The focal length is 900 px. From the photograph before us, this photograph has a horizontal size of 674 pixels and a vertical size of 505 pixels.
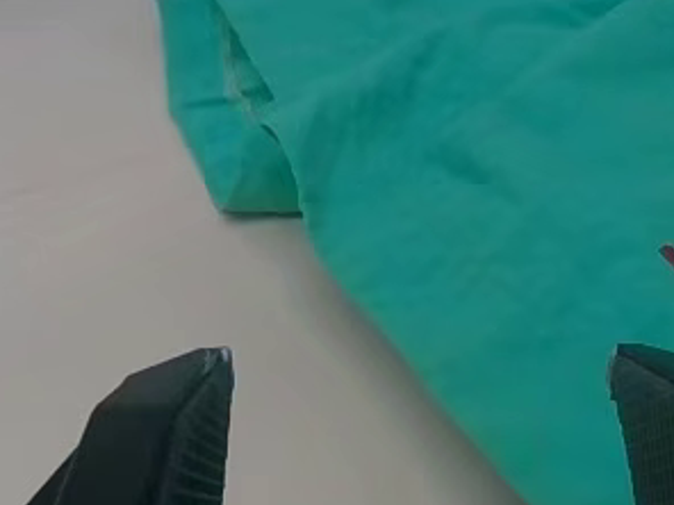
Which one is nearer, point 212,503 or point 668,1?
point 212,503

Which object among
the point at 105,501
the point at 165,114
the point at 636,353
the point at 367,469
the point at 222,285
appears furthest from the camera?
the point at 165,114

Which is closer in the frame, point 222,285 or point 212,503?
point 212,503

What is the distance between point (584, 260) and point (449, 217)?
35mm

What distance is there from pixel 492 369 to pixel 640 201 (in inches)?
2.49

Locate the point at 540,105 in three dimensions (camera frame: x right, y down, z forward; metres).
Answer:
(0.053, -0.038, 0.235)

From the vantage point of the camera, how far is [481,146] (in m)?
0.22

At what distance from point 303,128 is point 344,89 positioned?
0.073ft

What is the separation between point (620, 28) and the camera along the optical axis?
0.834ft

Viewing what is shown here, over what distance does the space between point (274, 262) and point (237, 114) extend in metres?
0.09

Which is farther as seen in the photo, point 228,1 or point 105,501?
point 228,1

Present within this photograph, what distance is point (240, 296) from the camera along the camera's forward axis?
8.94 inches

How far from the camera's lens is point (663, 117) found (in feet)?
0.76

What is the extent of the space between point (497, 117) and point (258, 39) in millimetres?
118

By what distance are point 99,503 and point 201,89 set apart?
0.27 m

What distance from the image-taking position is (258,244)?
0.808 feet

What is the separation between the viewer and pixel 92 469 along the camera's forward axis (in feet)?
0.24

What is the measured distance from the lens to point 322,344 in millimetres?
207

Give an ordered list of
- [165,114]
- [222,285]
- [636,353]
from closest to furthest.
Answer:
[636,353], [222,285], [165,114]

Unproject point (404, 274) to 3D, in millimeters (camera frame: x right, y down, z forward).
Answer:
(15, 5, 193)

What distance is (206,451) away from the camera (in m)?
0.09

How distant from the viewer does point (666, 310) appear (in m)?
0.17

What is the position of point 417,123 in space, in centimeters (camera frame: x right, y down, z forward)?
(2.2, -3.5, 24.5)
